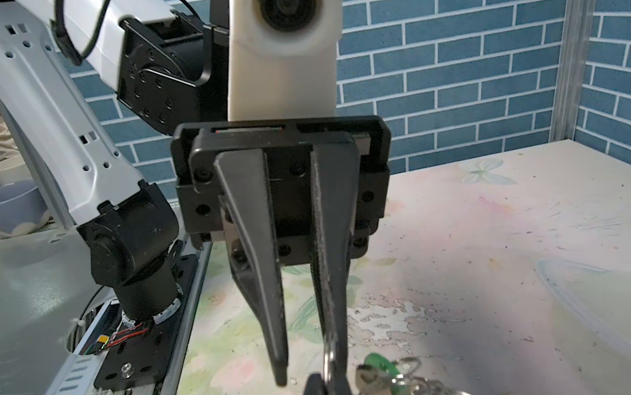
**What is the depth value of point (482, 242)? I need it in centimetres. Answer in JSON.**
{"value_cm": 48.0}

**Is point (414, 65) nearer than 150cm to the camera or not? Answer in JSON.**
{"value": true}

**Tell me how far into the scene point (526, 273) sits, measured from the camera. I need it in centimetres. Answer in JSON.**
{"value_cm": 41.9}

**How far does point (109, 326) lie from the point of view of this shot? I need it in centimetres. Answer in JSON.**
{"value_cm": 43.8}

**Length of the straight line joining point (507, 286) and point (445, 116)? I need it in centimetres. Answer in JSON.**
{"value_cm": 40.7}

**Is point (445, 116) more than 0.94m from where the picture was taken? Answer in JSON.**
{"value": false}

